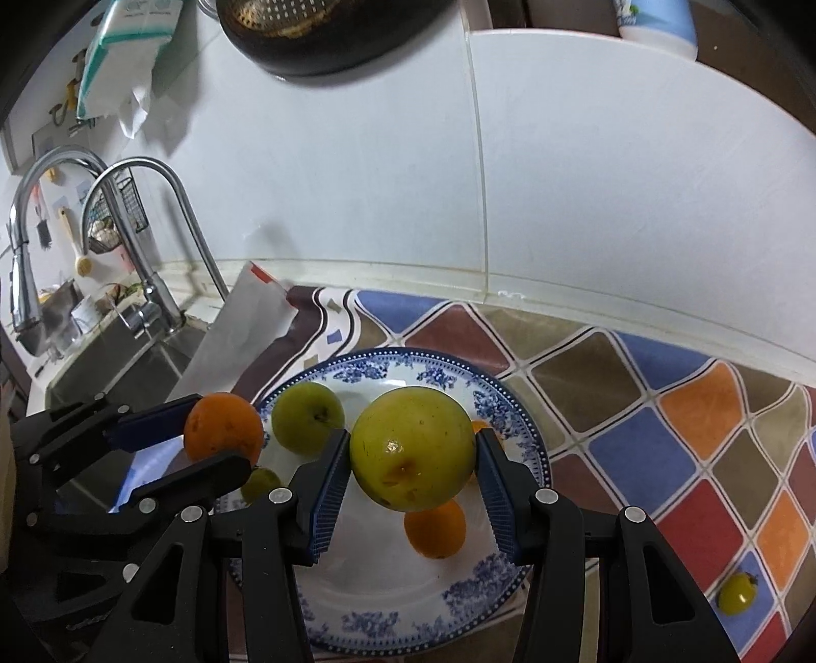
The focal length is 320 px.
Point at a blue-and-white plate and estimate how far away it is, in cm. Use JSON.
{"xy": [459, 601], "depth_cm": 11.6}
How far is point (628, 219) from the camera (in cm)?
15.6
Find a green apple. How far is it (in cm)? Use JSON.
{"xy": [305, 416], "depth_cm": 18.2}
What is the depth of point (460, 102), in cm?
15.3
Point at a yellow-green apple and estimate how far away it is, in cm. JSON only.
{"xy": [413, 453], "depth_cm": 9.5}
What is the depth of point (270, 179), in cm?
26.0
